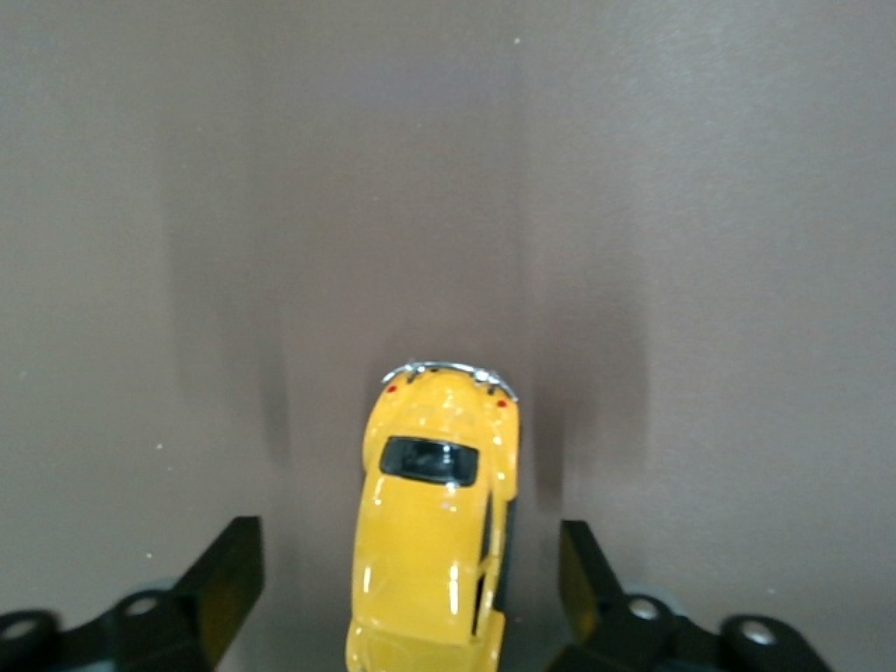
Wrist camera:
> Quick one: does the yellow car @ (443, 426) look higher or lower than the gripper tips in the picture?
higher
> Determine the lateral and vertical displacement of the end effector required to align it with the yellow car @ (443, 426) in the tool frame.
right 0.8 centimetres, up 3.7 centimetres
